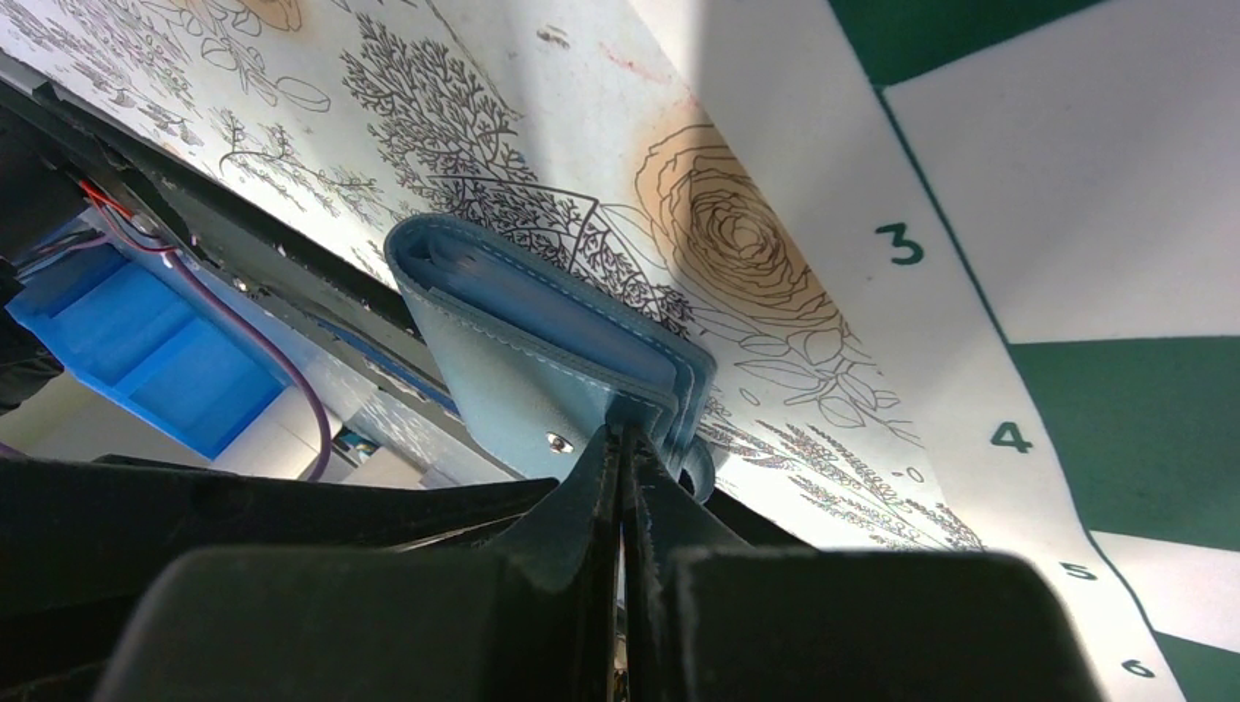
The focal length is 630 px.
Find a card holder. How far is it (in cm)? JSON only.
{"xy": [557, 364], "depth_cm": 13.2}
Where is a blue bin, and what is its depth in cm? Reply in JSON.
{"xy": [144, 347], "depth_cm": 63.0}
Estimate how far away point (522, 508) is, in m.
0.15
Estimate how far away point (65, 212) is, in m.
0.35
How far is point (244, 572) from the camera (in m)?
0.03
